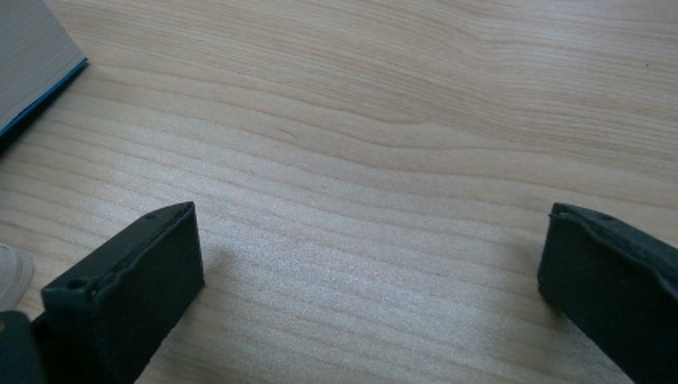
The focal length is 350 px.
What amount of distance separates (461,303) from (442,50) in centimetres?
9.4

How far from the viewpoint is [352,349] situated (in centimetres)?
8.8

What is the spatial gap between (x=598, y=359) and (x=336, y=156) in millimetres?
89

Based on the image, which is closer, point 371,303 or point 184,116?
point 371,303

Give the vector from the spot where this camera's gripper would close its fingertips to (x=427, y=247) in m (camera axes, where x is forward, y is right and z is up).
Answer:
(-0.013, 0.017, -0.009)

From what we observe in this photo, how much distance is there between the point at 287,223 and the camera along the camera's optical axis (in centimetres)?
10.3

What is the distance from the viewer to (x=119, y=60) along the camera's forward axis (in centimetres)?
13.3

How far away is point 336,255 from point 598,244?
0.06 metres

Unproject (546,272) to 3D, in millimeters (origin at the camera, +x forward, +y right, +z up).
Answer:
(86, 52, -20)

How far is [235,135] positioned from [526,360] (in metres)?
0.11

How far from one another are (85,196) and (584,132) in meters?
0.16

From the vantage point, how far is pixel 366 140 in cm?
11.6

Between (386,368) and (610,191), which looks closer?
(386,368)

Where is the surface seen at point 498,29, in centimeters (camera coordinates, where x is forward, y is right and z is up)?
(13.9, 6.4, 6.5)

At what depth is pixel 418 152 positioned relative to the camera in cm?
11.3

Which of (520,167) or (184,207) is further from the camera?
(520,167)

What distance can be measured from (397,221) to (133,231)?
0.222 feet

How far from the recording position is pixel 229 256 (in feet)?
0.32

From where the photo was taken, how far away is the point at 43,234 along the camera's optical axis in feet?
0.34

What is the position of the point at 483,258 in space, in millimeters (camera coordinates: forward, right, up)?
(98, 41, -19)

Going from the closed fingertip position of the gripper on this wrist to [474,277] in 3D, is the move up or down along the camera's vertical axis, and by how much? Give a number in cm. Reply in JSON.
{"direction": "down", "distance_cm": 1.7}

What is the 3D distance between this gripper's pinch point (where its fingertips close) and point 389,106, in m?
0.04

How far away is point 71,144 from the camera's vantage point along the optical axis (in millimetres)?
116

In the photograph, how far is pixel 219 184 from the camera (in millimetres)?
109

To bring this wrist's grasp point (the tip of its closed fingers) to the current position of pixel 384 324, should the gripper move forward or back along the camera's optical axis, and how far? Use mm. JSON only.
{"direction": "back", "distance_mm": 22}
